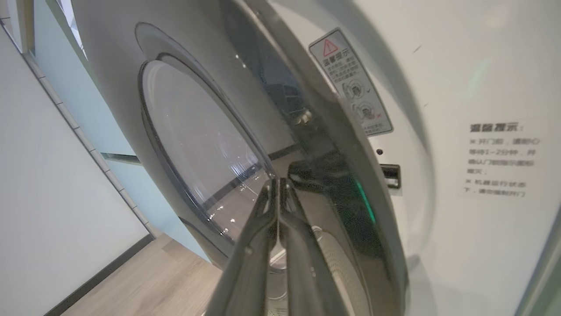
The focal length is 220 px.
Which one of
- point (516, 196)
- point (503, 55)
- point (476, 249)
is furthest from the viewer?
point (476, 249)

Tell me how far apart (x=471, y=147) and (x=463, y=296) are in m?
0.132

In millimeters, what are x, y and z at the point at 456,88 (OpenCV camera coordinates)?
(82, -32, 96)

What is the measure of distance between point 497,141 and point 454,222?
0.059 m

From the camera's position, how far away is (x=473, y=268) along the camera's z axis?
0.461 ft

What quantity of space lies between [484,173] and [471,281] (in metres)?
0.096

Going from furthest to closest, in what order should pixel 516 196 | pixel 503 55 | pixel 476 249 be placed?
pixel 476 249
pixel 516 196
pixel 503 55

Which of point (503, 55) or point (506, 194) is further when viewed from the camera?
point (506, 194)

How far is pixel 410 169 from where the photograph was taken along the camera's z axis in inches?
5.31

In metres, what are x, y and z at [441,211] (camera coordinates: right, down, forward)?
(0.101, 0.034, 0.131)

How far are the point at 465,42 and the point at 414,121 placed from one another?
41mm

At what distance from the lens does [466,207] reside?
4.78 inches

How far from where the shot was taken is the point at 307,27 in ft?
0.423

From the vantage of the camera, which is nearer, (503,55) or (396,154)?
(503,55)

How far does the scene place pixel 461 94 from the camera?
95 millimetres

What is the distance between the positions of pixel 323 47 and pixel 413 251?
0.536 feet

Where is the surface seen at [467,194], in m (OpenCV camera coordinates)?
(0.106, 0.020, 0.117)

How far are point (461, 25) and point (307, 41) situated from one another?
0.079 meters

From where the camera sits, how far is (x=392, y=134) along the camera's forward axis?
0.133 m

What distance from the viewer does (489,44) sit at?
8.2 centimetres

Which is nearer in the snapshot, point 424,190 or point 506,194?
point 506,194

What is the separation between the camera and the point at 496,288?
139 millimetres

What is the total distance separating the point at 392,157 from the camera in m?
0.143
